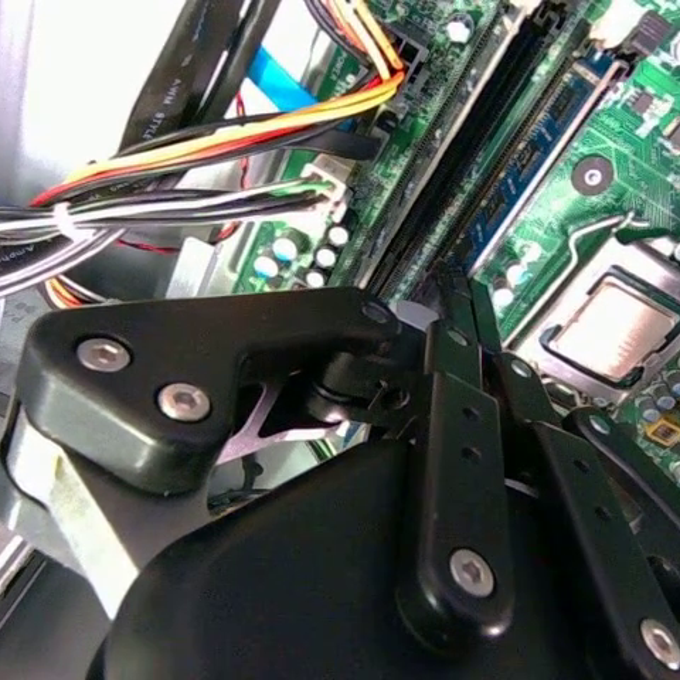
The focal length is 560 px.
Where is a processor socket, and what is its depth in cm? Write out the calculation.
Location: (616, 322)
Edges: (556, 379), (672, 262)
Size in the image = sqrt((672 - 556)^2 + (379 - 262)^2) = 165 px
True size: about 5.5 cm
Distance = focal length * true size / size in the image = 560 * 5.5 / 165 = 18.7 cm
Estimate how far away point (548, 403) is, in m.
0.124
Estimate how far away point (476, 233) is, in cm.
17.4
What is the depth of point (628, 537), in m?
0.085
